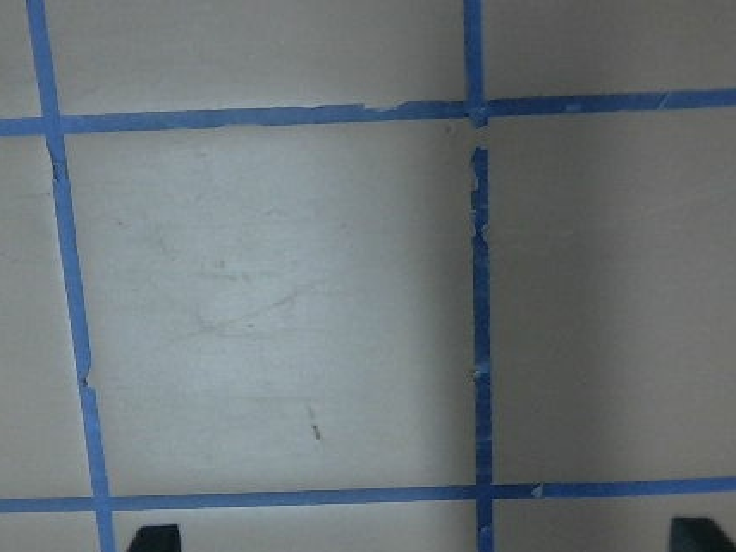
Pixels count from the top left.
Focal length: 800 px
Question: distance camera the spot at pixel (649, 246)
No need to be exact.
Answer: 18 inches.

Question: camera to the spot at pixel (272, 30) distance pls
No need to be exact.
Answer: 17 inches.

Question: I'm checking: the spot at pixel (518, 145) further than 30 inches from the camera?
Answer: No.

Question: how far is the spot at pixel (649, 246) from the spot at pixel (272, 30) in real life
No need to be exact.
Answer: 10 inches.

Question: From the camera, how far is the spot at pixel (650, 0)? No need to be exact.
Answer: 17 inches.

